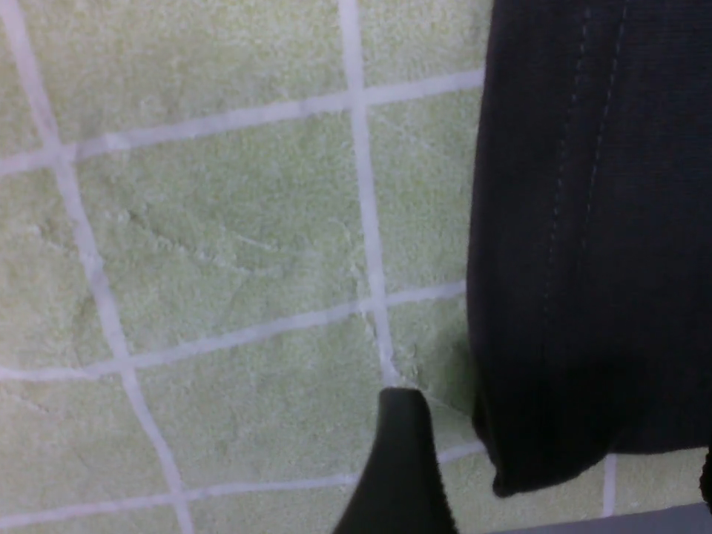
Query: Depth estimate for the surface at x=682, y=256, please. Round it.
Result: Around 13cm.
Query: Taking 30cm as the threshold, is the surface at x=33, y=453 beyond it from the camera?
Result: No.
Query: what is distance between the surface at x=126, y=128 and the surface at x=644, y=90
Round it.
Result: My estimate is 8cm.
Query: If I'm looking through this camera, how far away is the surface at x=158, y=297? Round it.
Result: Depth: 12cm.
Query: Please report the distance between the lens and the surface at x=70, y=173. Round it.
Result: Approximately 11cm.
